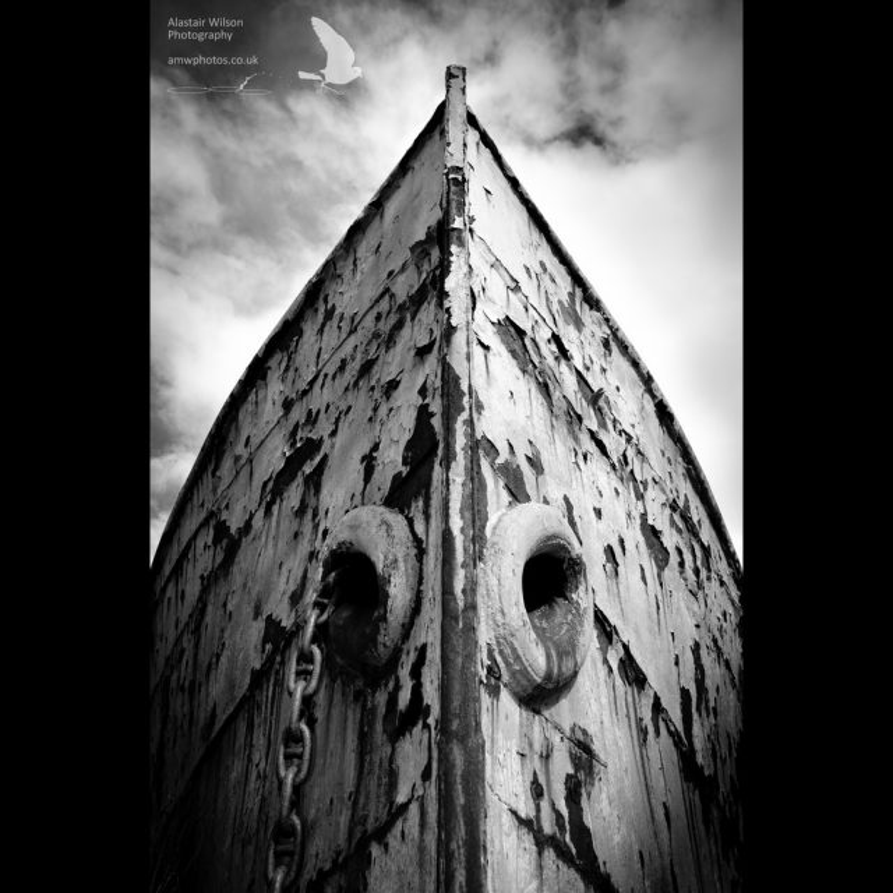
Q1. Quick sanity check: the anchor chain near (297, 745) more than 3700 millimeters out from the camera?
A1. Nope

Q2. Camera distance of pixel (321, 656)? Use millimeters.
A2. About 3017 millimeters.

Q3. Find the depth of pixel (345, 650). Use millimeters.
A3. It's 2962 millimeters away.

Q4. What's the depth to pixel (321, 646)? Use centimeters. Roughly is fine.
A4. Somewhere near 304 centimeters.

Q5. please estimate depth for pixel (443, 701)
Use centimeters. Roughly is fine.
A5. Close to 266 centimeters.

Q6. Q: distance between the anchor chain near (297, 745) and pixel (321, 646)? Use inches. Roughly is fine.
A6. Just about 11 inches.

